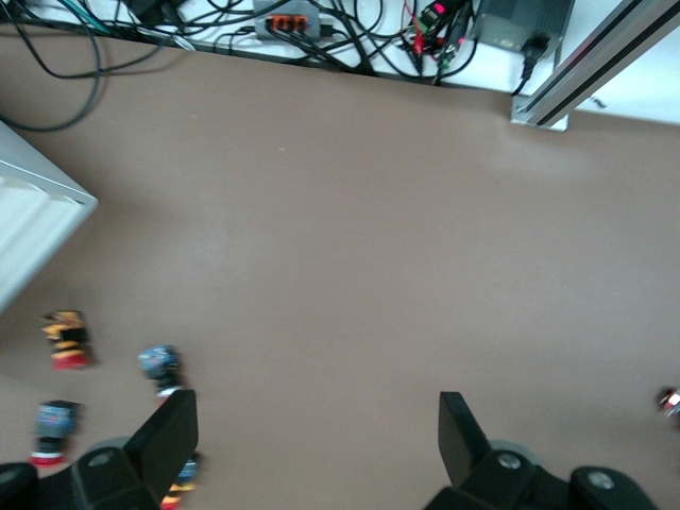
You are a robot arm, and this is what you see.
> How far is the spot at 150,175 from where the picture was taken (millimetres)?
The depth is 589 millimetres.
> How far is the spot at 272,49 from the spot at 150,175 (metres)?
About 0.257 metres, straight-line.
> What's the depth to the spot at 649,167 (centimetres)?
Around 59.1 centimetres.
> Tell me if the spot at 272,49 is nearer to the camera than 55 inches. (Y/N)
Y
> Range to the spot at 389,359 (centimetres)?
Estimated at 56.8 centimetres.
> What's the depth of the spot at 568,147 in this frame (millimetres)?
Maybe 592 millimetres.
